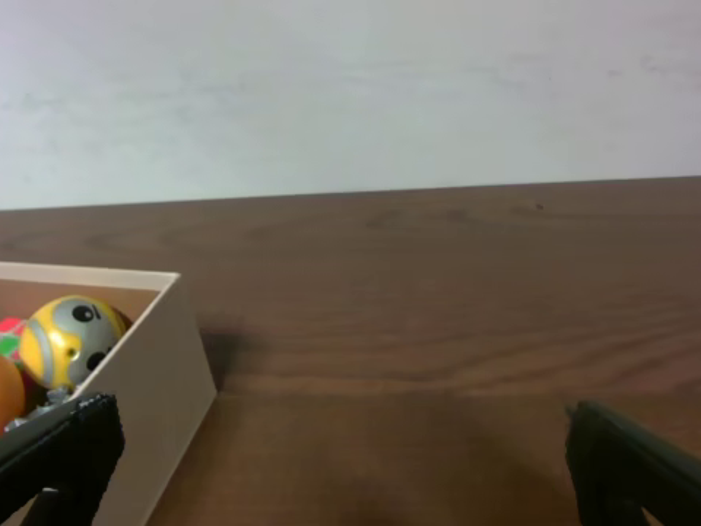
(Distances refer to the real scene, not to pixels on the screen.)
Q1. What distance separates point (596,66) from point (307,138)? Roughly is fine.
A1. 336 mm

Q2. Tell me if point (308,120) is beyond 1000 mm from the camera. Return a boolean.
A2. false

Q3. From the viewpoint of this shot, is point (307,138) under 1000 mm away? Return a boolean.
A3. true

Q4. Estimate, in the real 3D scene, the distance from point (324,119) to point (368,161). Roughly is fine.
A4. 75 mm

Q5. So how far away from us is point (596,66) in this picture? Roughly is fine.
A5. 526 mm

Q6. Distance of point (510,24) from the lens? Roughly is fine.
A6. 506 mm

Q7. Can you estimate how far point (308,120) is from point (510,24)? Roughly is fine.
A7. 244 mm

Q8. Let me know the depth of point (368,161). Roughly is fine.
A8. 595 mm

